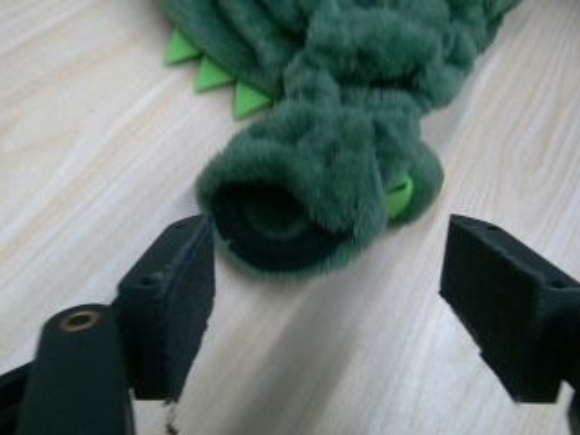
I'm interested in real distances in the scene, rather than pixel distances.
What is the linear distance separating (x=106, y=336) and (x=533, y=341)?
72 millimetres

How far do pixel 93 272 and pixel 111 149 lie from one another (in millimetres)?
51

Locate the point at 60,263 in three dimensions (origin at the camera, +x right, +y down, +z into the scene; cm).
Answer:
(-7.7, 1.6, 13.3)

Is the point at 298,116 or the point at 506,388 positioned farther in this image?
the point at 298,116

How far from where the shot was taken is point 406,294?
0.473 ft

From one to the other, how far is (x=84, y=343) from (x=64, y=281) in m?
0.08

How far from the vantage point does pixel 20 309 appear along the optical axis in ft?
0.41

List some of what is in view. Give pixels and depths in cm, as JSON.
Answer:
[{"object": "dark-lined cuff", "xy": [292, 222], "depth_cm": 13.1}]

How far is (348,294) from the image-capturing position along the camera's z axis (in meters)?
0.14

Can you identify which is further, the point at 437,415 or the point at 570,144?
the point at 570,144

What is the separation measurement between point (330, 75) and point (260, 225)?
0.06 meters

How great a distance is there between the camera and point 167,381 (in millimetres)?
68

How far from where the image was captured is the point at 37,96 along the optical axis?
163 mm

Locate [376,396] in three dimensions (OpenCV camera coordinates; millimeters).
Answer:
(28, 58, 127)

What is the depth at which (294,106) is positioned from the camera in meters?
0.13

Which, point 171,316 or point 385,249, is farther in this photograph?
point 385,249

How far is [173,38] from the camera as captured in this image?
0.18 m

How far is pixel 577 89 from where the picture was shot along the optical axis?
21.0 cm
